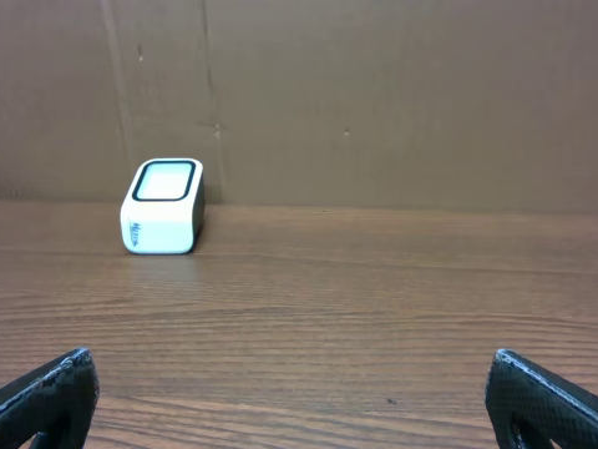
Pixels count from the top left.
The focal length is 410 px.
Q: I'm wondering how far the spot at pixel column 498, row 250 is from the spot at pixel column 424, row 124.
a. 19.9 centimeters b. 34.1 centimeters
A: a
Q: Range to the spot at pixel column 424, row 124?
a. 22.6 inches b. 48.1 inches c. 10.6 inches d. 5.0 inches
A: a
